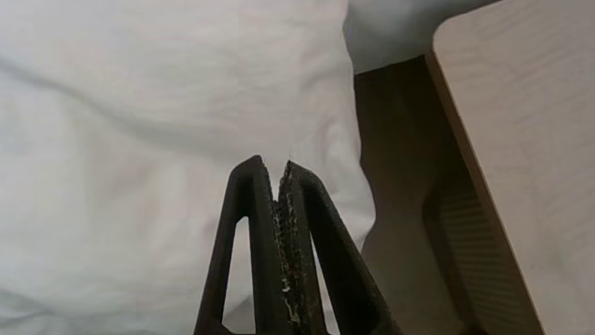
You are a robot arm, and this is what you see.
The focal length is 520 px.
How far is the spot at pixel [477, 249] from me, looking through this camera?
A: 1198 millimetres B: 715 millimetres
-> B
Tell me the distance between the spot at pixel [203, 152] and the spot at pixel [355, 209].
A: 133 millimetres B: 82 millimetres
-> A
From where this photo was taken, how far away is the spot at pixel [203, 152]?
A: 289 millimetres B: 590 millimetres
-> A
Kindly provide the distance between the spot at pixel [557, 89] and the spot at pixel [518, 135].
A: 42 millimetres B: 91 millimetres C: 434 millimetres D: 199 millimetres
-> A
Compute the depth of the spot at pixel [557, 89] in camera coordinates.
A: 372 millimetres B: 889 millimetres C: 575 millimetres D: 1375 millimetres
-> A
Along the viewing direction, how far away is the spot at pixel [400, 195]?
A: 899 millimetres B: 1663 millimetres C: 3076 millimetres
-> A
